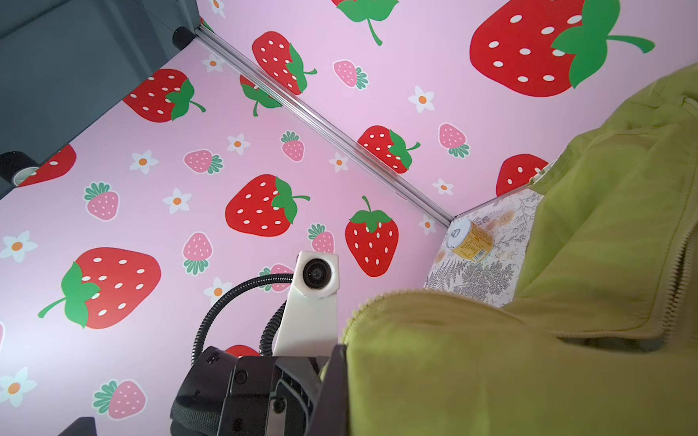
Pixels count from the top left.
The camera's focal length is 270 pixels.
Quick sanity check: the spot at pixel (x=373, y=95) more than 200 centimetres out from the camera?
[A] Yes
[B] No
B
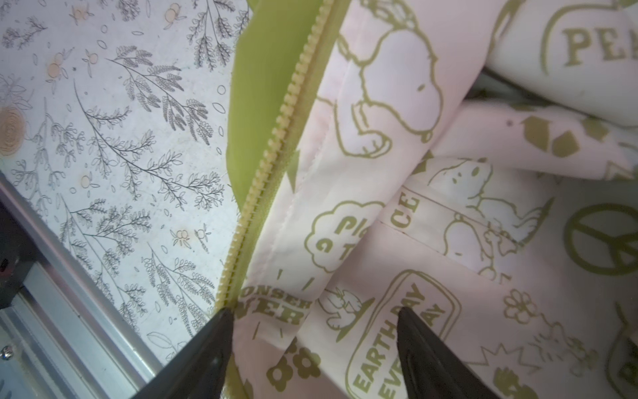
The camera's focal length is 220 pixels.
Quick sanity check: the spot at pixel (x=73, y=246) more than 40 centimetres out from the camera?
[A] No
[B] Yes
A
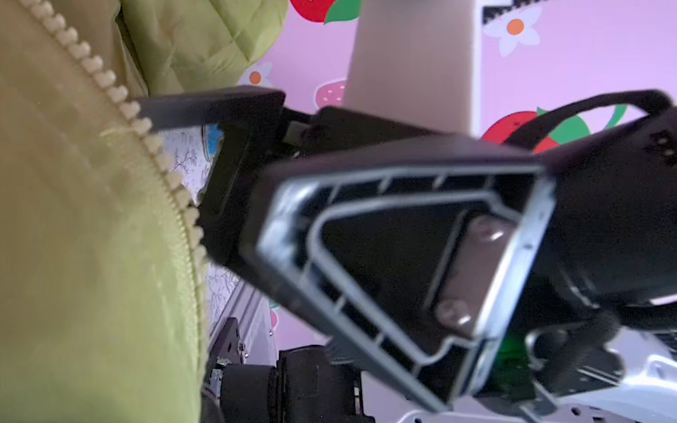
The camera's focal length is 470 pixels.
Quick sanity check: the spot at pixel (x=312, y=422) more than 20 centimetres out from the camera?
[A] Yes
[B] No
A
